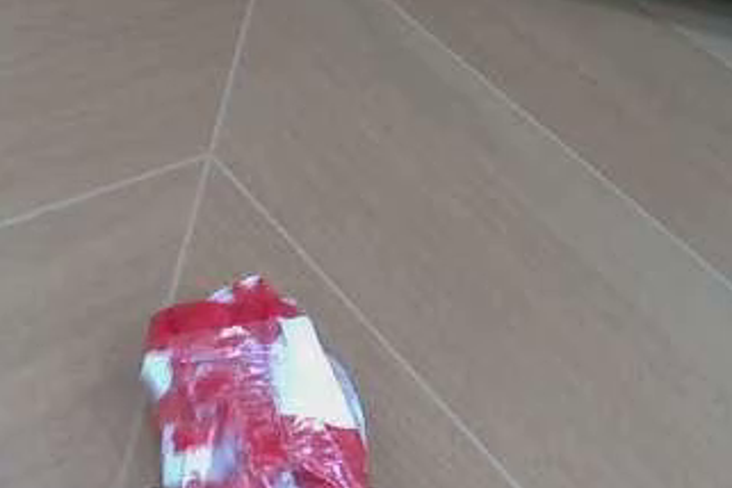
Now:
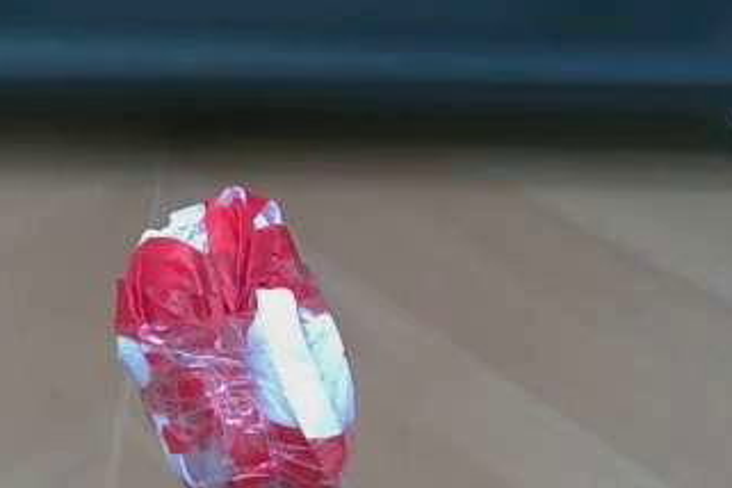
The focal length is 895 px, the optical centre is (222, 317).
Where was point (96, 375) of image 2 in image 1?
[187, 110]
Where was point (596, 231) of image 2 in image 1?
out of view
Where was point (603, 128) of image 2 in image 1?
out of view
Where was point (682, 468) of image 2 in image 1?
out of view
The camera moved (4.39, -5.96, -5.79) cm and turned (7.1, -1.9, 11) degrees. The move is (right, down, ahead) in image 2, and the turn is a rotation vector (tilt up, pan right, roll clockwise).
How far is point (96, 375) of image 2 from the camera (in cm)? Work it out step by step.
Same point in image 1: (187, 110)
Lens distortion: small
Corrected for the turn = (187, 110) rotated by (-7.1, 1.9, -11) degrees = (189, 231)
Shift in y = 231 - 375 = -144 px
Pixels from centre = 231 - 317 = -86 px
Depth = (focal length * move down - pixels from centre * move ahead) / shift = (895 * (-5.96) - (-86) * (-5.79)) / (-144) = (-5334.2 - 497.94) / (-144) = -5832.14 / (-144) = 40.5 cm
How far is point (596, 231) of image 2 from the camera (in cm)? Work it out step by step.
Same point in image 1: out of view, so can't triangulate
Depth by eye ≈ 48.9 cm
